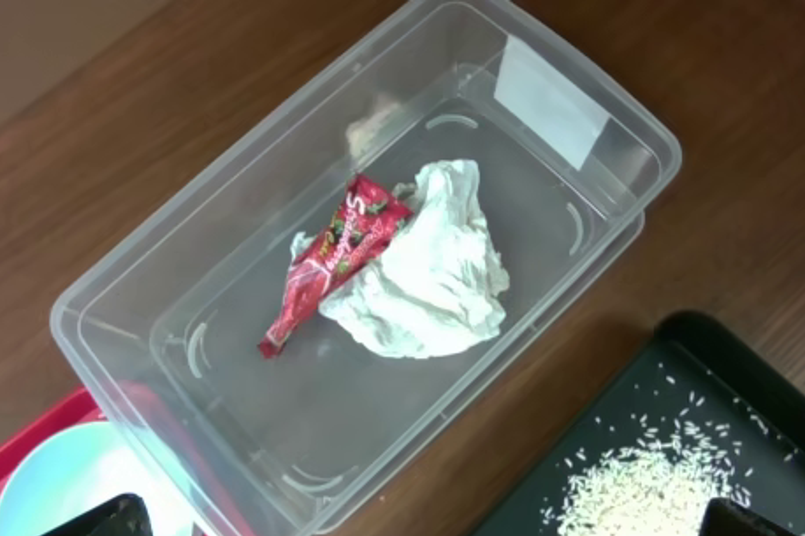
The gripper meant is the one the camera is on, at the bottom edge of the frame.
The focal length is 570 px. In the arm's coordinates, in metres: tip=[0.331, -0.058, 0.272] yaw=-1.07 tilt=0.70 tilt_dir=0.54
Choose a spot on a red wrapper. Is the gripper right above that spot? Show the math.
Red wrapper: at (368, 218)
Spot straight below the gripper: (437, 486)
Error right in the picture ≈ -0.046 m
Error up in the picture ≈ 0.171 m
Picture right, in the arm's axes = (cos(yaw), sin(yaw)) = (cos(-1.07), sin(-1.07)) = (0.480, -0.877)
Picture up, in the arm's axes = (-sin(yaw), cos(yaw)) = (0.877, 0.480)
Move = error right × picture right + error up × picture up = -0.046 × (0.480, -0.877) + 0.171 × (0.877, 0.480) = (0.128, 0.122) m
New position = tip + move = (0.331, -0.058) + (0.128, 0.122) = (0.459, 0.064) m
Length of the move = √(0.128² + 0.122²) = 0.177 m
Lined up (within 0.02 m)? 0.177 ≥ 0.02, so no
